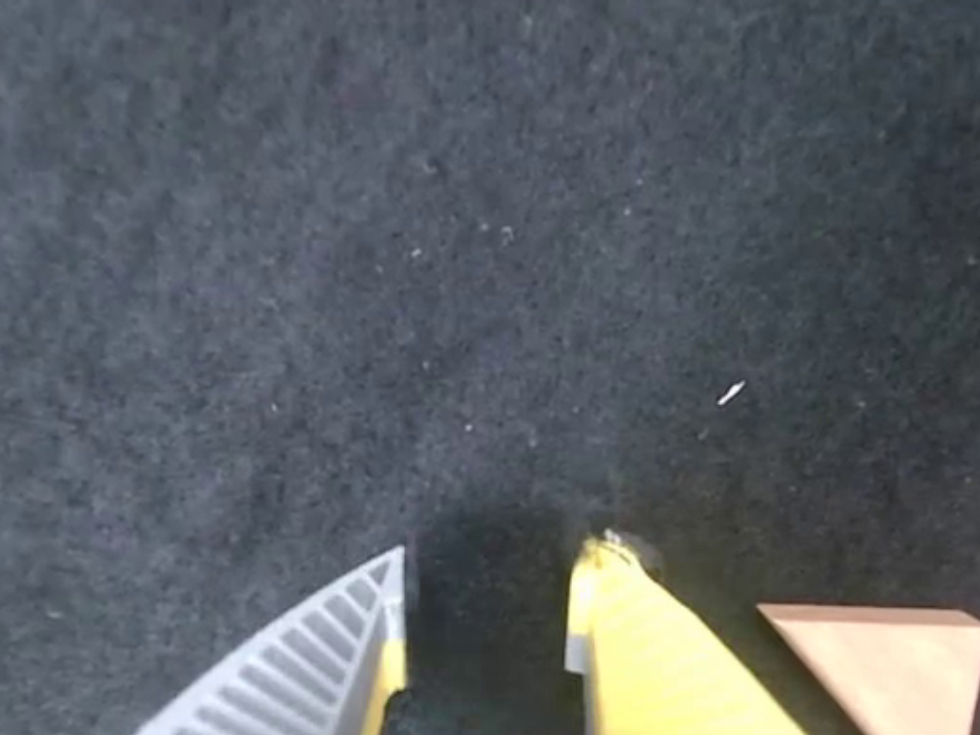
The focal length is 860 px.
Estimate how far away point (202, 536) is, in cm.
12.7
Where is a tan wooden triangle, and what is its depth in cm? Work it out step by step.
Position in the image: (899, 684)
Edges: (852, 717), (972, 615)
Apparent size = √((972 - 852)² + (717 - 615)²) = 157 px
True size ≈ 2.4 cm
Distance = focal length × true size / apparent size = 860 × 2.4 / 157 = 13.1 cm
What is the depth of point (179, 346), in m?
0.121
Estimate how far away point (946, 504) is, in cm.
13.2
